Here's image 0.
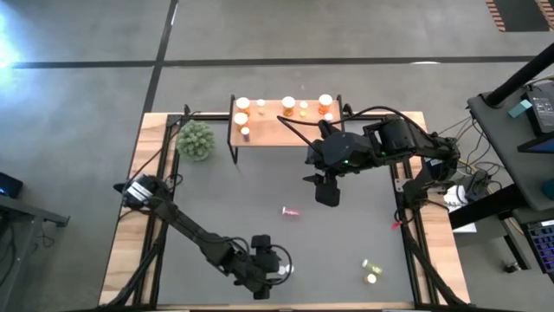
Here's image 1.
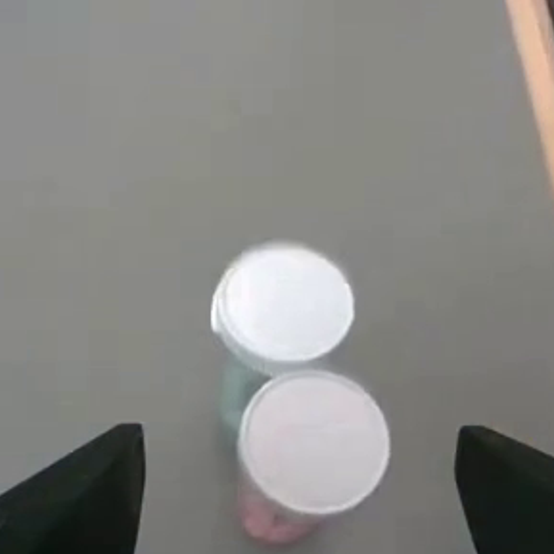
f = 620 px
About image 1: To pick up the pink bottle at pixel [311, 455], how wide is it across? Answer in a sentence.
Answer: I'd estimate 25 millimeters.
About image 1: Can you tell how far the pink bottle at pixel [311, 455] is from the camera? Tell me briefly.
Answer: Depth: 105 millimeters.
